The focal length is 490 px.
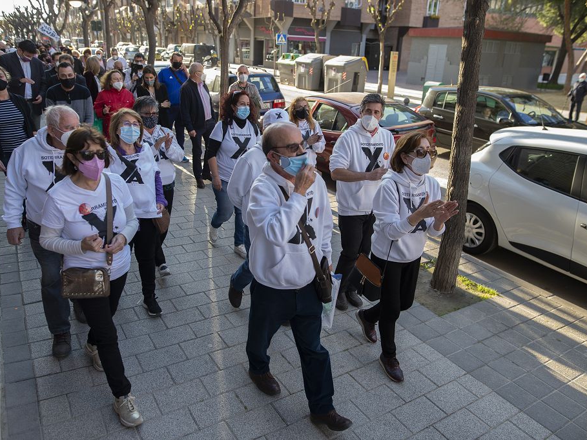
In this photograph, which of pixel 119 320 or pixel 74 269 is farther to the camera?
pixel 119 320

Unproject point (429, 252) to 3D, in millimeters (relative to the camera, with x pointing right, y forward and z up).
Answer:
(1771, 6387, -424)

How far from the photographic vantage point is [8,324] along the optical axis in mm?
4243

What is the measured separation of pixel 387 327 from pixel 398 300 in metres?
0.24

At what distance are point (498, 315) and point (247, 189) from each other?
2.83 metres

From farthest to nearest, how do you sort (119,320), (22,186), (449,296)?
(449,296)
(119,320)
(22,186)

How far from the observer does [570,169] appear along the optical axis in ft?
17.3

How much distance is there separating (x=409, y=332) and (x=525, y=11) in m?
35.2

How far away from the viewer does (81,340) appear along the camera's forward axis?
13.4ft

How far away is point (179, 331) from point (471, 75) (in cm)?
364

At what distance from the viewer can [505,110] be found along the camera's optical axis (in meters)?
10.7

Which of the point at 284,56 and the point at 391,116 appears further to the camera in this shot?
the point at 284,56

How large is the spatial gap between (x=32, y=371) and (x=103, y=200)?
161 centimetres

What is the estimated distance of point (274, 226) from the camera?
2620mm

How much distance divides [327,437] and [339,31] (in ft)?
164

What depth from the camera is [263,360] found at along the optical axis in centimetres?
346

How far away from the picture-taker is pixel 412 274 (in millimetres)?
3733

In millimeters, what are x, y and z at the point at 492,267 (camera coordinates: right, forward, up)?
(2445, 6050, -584)

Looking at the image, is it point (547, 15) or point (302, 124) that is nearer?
point (302, 124)

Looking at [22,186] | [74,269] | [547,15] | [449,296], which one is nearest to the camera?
[74,269]

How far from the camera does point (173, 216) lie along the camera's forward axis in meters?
7.09

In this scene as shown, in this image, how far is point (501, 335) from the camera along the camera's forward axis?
14.9 ft

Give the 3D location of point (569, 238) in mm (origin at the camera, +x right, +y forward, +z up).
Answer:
(2863, 5123, -191)
